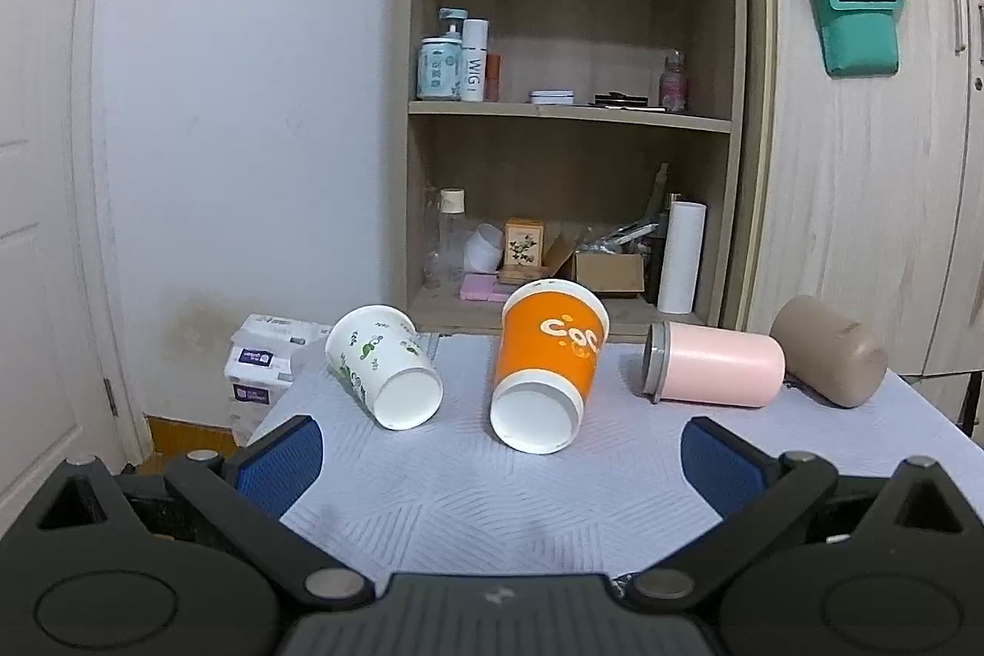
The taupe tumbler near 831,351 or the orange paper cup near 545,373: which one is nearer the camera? The orange paper cup
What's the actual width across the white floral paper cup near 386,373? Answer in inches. Approx. 2.5 in
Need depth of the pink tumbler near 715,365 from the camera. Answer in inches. Approx. 16.4 in
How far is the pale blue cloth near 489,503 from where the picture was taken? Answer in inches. Approx. 12.4 in
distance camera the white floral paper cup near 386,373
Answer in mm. Approx. 369 mm
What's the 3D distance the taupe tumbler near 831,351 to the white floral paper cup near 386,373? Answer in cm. Approx. 36.5 cm
